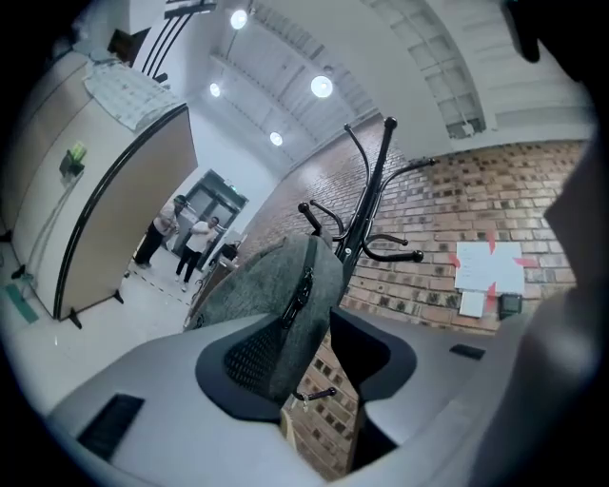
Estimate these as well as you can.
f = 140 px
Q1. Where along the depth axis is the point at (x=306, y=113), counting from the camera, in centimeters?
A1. 328.5 cm

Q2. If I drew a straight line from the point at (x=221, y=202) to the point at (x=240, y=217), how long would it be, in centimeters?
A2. 77.6 cm

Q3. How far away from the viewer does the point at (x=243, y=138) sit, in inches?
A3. 157.6 in

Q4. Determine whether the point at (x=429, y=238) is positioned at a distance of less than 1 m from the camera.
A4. yes

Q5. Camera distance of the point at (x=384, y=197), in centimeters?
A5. 95.3 cm

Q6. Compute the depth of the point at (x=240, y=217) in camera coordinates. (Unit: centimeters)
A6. 433.6 cm

